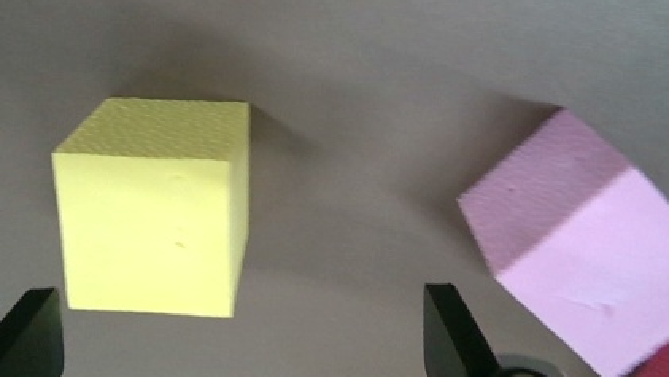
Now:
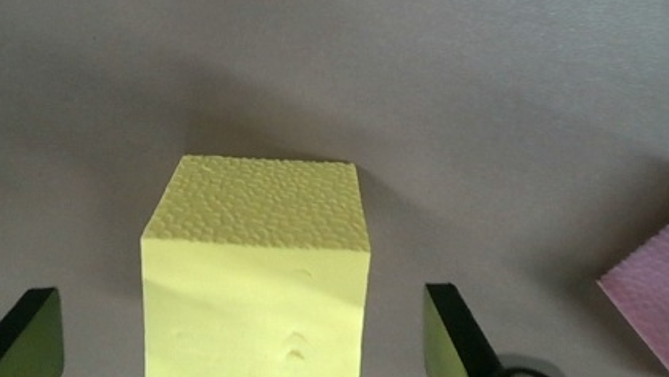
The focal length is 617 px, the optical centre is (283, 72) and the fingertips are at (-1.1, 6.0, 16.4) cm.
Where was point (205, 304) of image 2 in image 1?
[105, 204]
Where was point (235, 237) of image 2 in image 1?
[127, 152]
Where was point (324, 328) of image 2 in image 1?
[198, 223]
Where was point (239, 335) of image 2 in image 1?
[133, 229]
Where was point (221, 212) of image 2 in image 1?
[123, 136]
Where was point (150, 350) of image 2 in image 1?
[66, 243]
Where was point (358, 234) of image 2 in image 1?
[225, 149]
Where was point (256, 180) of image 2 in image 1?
[161, 115]
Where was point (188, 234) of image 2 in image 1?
[90, 150]
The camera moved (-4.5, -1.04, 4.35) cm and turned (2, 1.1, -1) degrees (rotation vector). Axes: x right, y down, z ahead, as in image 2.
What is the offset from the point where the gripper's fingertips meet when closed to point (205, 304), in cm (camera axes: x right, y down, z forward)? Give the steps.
Match in image 1: (105, 204)
Lens distortion: small
With the camera's turn undone = (105, 204) rotated by (-2, -1.1, 1) degrees = (88, 224)
Disparity in x = 88 - 205 = -117 px
Pixels from centre = 88 - 283 = -195 px
Depth = (focal length * move right - pixels from centre * move ahead) / disparity = (617 * (-4.5) - (-195) * 4.35) / (-117) = (-2776.5 - (-848.25)) / (-117) = -1928.25 / (-117) = 16.5 cm
Right of the camera = (x - centre x) * depth / focal length = (205 - 283) * 16.5 / 617 = -2.1 cm
Down from the camera = (y - centre y) * depth / focal length = (304 - 72) * 16.5 / 617 = 6.2 cm
Offset = (right, down, depth) - fingertips = (-2.1, 6.2, 16.5) - (-1.1, 6.0, 16.4) = (-1.0, 0.2, 0.1) cm
Would the fingertips close on that exact spot? yes
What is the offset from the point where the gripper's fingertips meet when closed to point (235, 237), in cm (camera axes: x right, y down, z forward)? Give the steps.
Match in image 1: (127, 152)
Lens distortion: small
With the camera's turn undone = (127, 152) rotated by (-2, -1.1, 1) degrees = (112, 172)
Disparity in x = 112 - 235 = -123 px
Pixels from centre = 112 - 283 = -171 px
Depth = (focal length * move right - pixels from centre * move ahead) / disparity = (617 * (-4.5) - (-171) * 4.35) / (-123) = (-2776.5 - (-743.85)) / (-123) = -2032.65 / (-123) = 16.5 cm
Right of the camera = (x - centre x) * depth / focal length = (235 - 283) * 16.5 / 617 = -1.3 cm
Down from the camera = (y - centre y) * depth / focal length = (237 - 72) * 16.5 / 617 = 4.4 cm
Offset = (right, down, depth) - fingertips = (-1.3, 4.4, 16.5) - (-1.1, 6.0, 16.4) = (-0.2, -1.6, 0.1) cm
Would the fingertips close on that exact spot? maybe
